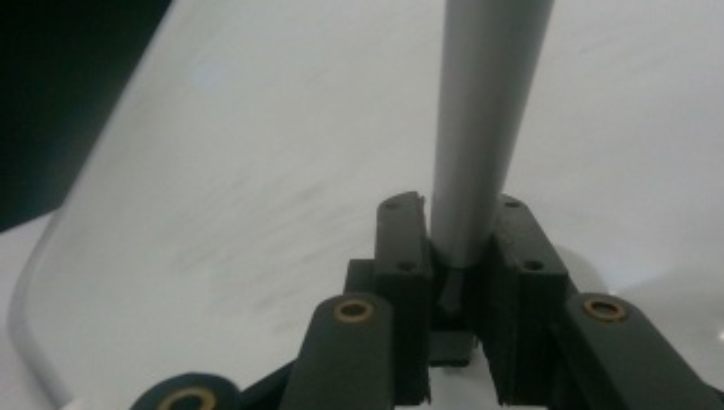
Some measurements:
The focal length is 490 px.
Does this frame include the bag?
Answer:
No.
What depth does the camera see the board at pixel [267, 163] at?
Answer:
192 millimeters.
